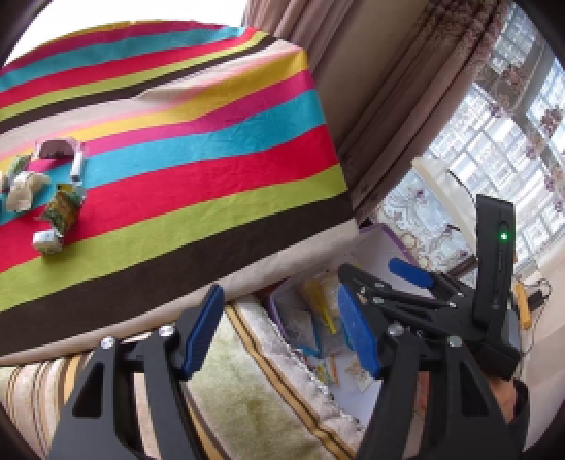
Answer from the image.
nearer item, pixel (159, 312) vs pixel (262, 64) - Pixel (159, 312)
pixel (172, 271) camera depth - 17.5 centimetres
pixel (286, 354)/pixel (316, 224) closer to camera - Pixel (286, 354)
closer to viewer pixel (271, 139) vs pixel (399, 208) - Pixel (271, 139)
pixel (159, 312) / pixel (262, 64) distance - 39.9 centimetres
